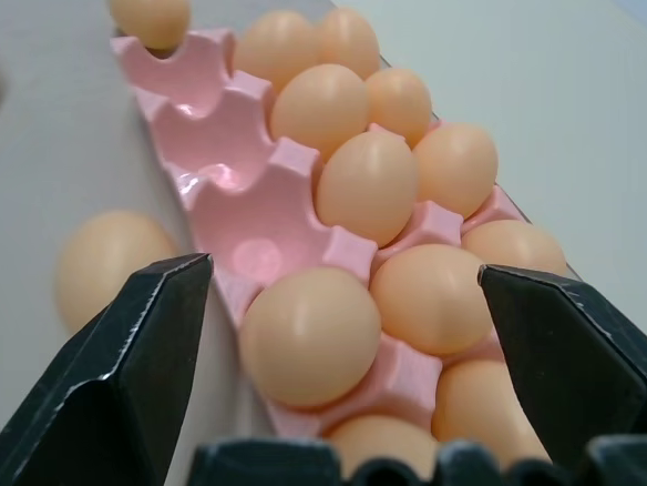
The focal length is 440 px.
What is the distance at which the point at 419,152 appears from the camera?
0.189m

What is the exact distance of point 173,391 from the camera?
0.073 metres

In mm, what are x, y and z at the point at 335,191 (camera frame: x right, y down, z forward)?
(4, -19, 163)

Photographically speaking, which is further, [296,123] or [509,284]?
[296,123]

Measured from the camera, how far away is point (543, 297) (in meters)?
0.078

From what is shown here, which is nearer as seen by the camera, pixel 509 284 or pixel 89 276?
pixel 509 284

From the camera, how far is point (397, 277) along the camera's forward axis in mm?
148

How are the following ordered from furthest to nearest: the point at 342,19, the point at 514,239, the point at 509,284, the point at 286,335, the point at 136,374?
the point at 342,19
the point at 514,239
the point at 286,335
the point at 509,284
the point at 136,374

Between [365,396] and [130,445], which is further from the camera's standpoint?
[365,396]

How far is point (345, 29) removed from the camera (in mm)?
227

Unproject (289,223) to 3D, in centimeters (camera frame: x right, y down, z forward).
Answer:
(-1.3, -0.7, 16.5)

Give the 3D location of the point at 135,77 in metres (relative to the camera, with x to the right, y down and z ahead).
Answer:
(-0.086, -0.076, 0.198)

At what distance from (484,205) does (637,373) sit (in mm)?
147

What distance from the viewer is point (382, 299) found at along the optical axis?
0.147m

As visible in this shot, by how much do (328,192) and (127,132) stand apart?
10.8 cm

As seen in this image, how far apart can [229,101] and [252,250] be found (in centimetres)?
6.8

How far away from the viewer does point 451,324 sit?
14.1 centimetres

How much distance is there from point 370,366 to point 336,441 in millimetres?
25

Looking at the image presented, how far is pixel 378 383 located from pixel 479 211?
0.100 meters

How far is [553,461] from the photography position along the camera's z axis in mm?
75

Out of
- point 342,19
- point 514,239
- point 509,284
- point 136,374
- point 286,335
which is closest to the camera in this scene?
point 136,374

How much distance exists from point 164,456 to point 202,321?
31 mm

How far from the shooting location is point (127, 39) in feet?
0.634
